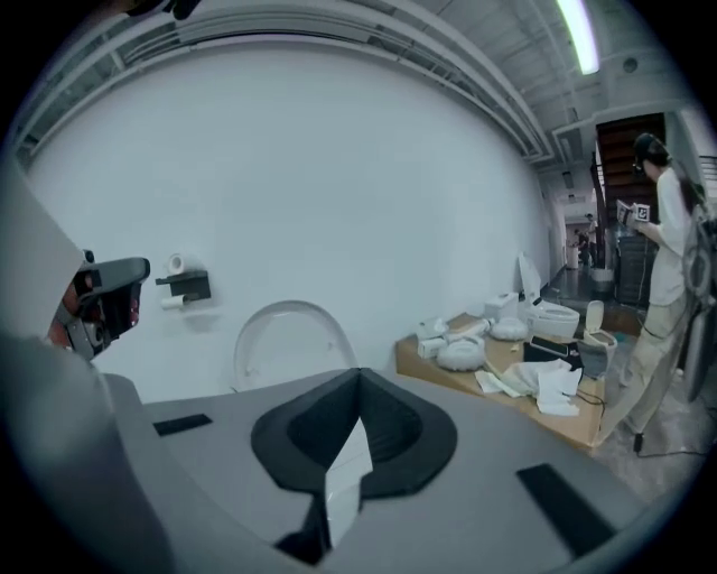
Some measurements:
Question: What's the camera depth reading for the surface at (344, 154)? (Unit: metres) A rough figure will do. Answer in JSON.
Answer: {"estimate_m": 0.66}

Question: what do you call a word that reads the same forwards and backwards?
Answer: It's called a palindrome.

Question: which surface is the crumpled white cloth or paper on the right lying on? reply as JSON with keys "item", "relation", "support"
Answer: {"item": "crumpled white cloth or paper", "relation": "on", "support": "brown tabletop"}

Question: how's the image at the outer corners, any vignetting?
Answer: Yes, dark fisheye vignetting.

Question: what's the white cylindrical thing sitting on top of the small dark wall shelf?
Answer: It looks like a roll of toilet paper.

